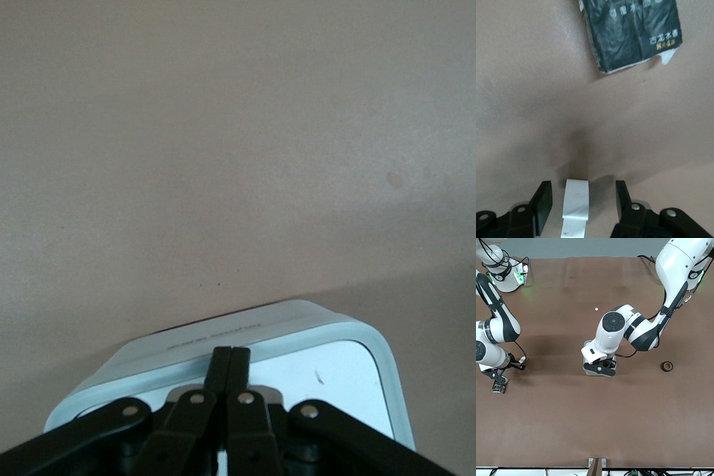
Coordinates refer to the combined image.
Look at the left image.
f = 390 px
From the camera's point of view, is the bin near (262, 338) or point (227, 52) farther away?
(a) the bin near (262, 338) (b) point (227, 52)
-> (b)
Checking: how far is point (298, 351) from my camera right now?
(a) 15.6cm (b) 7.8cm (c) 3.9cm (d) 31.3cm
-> (a)
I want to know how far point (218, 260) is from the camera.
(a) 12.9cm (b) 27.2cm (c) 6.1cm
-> (b)
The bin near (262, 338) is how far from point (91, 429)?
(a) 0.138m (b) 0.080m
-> (b)
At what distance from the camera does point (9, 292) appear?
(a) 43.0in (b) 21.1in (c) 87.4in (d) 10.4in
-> (d)
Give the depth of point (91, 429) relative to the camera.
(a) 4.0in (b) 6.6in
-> (a)
